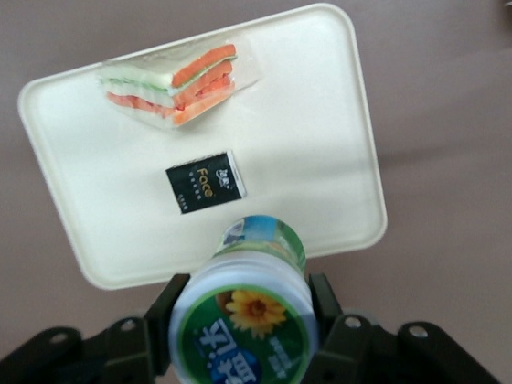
the small black packet long side:
7.4 centimeters
the tray observed depth:
38.8 centimeters
the small black packet camera distance:
38.0 centimeters
the small black packet measured width:
5.2 centimeters
